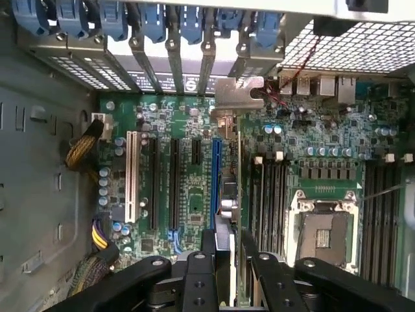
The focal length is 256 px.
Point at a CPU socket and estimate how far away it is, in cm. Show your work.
Location: (322, 233)
Edges: (285, 230), (358, 232)
Size in pixels = √((358 − 285)² + (232 − 230)²) = 73 px
True size ≈ 8.0 cm
Depth = focal length × true size ÷ size in pixels = 256 × 8.0 ÷ 73 = 28.1 cm
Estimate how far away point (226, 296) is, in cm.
12.7
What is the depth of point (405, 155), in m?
0.253
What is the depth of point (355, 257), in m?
0.269
